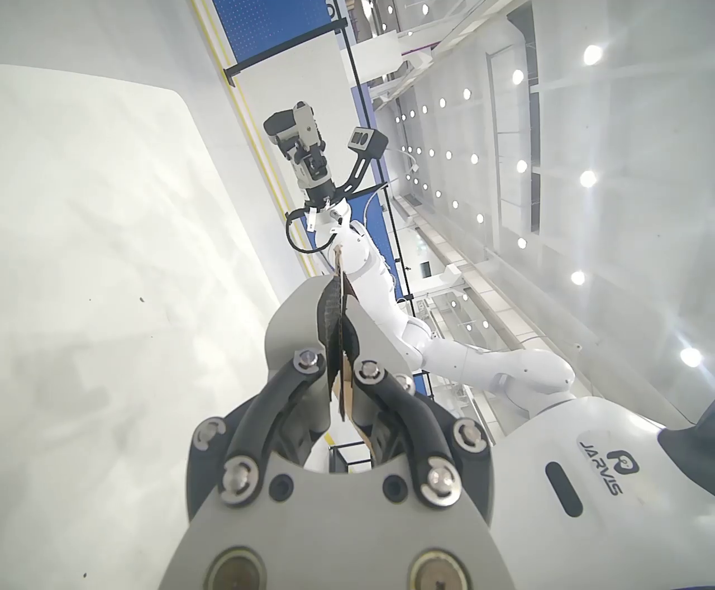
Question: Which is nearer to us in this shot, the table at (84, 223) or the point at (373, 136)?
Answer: the table at (84, 223)

